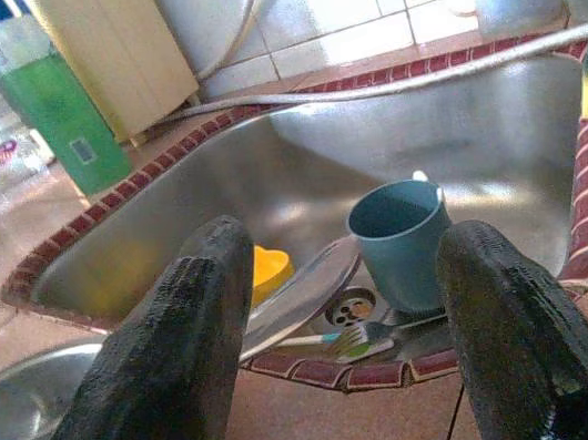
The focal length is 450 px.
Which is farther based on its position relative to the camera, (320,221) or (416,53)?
(320,221)

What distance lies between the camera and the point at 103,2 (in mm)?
515

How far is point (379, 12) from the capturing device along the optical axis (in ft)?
1.540

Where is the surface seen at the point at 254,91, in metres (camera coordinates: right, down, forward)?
(-0.051, -0.168, 0.581)

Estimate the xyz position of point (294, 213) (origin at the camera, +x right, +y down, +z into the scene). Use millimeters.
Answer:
(1, -8, 550)

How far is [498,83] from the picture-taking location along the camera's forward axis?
35.5cm

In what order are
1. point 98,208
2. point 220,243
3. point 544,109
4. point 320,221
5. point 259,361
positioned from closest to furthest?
point 220,243 < point 259,361 < point 544,109 < point 98,208 < point 320,221

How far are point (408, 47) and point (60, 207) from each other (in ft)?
1.344

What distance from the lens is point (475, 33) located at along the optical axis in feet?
1.356

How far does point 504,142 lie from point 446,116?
55 millimetres

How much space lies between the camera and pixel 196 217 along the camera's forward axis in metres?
0.509

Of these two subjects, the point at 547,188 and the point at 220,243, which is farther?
the point at 547,188

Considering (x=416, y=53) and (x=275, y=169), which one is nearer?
(x=416, y=53)

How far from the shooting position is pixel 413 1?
0.446 metres

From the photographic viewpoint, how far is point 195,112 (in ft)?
1.954

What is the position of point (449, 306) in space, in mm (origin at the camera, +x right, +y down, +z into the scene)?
(34, 19, 95)

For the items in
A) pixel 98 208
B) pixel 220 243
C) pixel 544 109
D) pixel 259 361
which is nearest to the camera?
pixel 220 243

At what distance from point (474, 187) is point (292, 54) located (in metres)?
0.279

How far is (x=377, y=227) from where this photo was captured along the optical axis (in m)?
0.385

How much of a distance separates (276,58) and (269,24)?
41 millimetres

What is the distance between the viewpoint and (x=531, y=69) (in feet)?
1.089

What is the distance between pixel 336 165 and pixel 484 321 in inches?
17.04

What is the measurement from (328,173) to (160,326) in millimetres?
459
